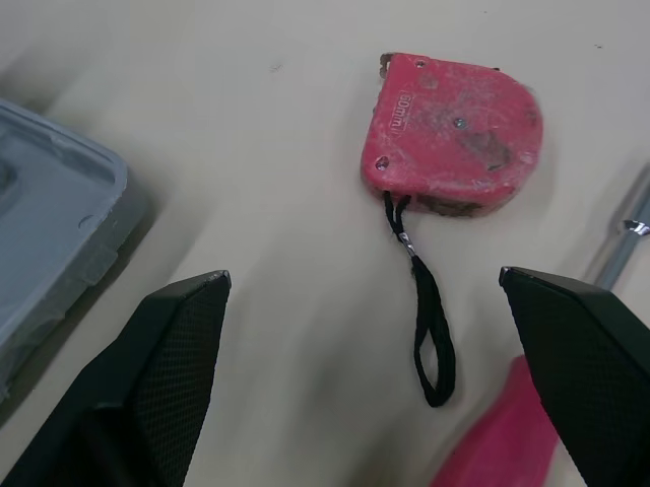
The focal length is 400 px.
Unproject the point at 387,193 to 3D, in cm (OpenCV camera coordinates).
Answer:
(2.1, -1.7, 13.7)

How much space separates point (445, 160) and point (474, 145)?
0.037 ft

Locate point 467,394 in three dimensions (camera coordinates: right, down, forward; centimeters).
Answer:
(4.0, 4.3, 11.4)

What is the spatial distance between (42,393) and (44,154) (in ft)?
0.292

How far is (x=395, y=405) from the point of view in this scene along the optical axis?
11.6 cm

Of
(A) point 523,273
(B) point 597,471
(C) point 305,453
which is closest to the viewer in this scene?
(B) point 597,471

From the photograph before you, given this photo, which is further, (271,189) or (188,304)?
(271,189)

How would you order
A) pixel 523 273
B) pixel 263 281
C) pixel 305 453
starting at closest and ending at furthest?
pixel 523 273 < pixel 305 453 < pixel 263 281

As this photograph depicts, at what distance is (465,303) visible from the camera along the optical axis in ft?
0.412

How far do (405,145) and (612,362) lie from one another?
9.1cm

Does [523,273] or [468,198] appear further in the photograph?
[468,198]

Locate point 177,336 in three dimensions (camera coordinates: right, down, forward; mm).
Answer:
(-26, 16, 69)

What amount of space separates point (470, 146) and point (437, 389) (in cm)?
7.8

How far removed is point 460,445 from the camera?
4.23 inches

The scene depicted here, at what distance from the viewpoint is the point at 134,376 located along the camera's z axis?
0.057 meters

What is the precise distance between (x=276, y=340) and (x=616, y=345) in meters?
0.090

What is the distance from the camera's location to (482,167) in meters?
0.128

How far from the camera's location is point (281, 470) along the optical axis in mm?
111

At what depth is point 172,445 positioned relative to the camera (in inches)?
2.58

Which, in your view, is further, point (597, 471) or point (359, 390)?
point (359, 390)

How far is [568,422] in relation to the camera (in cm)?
7.4

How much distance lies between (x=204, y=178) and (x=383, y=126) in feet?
0.227

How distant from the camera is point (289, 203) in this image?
146mm
